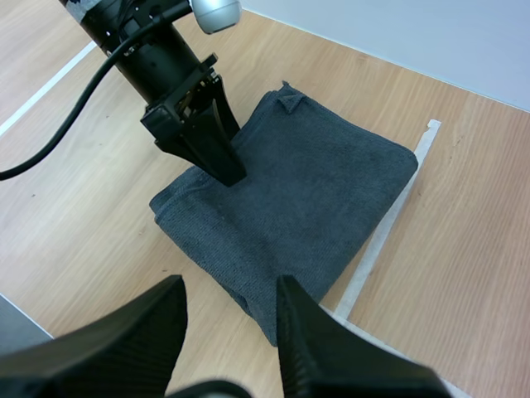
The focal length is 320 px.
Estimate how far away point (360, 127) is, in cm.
35.6
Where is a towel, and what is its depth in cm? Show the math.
Position in the image: (325, 180)
Edge pixels: (211, 274), (362, 129)
Apparent span = √((362 − 211)² + (274 − 129)²) = 209 px
Physical span ≈ 20.2 cm
Depth = focal length × physical span ÷ apparent span = 320 × 20.2 ÷ 209 = 30.9 cm
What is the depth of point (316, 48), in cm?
40.8
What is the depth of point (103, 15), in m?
0.22
